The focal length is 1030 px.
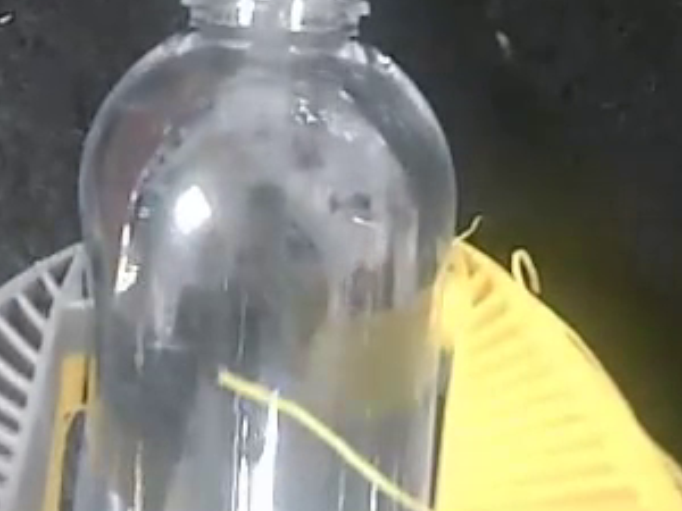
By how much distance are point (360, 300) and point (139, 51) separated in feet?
0.17

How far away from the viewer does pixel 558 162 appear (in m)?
0.14

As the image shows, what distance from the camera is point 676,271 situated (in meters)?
0.14

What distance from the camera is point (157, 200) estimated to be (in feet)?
0.36

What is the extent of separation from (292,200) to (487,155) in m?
0.04

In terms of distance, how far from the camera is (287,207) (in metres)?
0.11

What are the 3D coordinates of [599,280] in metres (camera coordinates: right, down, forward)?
(0.034, 0.003, 0.142)

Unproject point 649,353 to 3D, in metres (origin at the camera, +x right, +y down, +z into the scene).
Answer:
(0.040, 0.012, 0.143)

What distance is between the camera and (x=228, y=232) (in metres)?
0.11

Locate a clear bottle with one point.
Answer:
(269, 123)

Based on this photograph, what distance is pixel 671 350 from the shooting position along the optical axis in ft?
0.47

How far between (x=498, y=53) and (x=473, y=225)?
2.3 cm

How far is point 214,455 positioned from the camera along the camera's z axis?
0.11 meters

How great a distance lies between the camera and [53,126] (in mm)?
139
